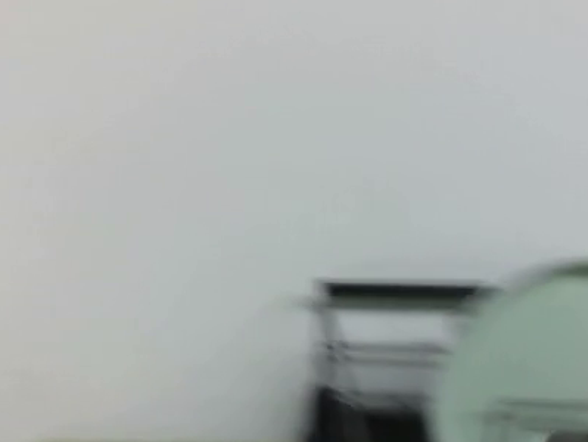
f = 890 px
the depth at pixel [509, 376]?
62.6 cm

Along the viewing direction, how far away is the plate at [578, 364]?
62.6 cm

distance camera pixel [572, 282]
60.5 cm

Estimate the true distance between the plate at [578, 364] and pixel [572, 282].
6.4 cm

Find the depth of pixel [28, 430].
72.4 cm

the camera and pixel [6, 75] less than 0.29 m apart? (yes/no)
No

